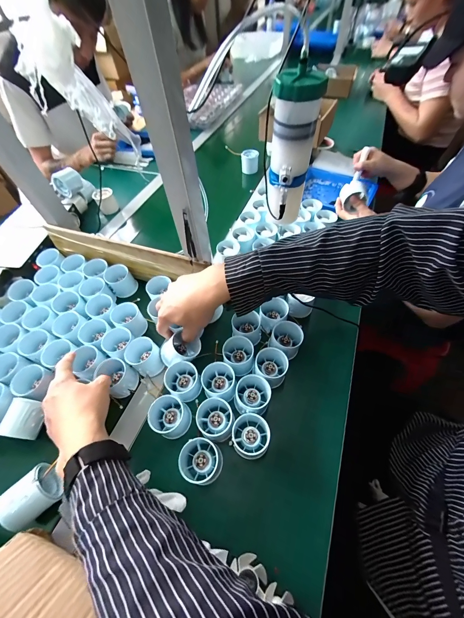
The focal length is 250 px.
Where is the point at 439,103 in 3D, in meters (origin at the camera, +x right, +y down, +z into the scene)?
(0.824, -0.817, 0.988)

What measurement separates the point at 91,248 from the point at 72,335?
20.1 cm

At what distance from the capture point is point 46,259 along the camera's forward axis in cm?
56.6

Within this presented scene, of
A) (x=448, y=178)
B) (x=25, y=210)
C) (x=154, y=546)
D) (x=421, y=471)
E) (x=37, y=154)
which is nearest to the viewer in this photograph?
(x=154, y=546)

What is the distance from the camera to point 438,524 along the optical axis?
0.361 metres

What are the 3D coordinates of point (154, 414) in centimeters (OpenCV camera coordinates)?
(-12.2, 16.6, 39.1)

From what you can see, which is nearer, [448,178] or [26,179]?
[26,179]

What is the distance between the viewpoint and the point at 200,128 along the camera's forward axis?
1.074 metres

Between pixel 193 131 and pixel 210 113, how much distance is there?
0.344 ft

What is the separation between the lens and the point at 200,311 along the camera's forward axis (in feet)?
1.146

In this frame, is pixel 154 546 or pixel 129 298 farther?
pixel 129 298

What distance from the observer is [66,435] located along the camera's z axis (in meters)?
0.281

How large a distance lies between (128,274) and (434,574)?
2.347 feet

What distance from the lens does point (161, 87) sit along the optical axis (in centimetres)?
25.7

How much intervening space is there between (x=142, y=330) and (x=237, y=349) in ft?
0.634

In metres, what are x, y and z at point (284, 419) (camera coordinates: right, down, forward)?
(0.097, 0.207, 0.464)

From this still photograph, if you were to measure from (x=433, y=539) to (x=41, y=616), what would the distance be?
48.9 cm

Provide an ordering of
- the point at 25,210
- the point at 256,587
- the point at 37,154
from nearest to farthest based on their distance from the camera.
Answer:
the point at 256,587 < the point at 25,210 < the point at 37,154

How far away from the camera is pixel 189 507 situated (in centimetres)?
33.9

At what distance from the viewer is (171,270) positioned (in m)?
0.497

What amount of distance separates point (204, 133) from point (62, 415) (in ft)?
3.926

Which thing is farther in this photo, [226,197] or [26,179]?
[226,197]

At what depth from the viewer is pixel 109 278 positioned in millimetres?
536
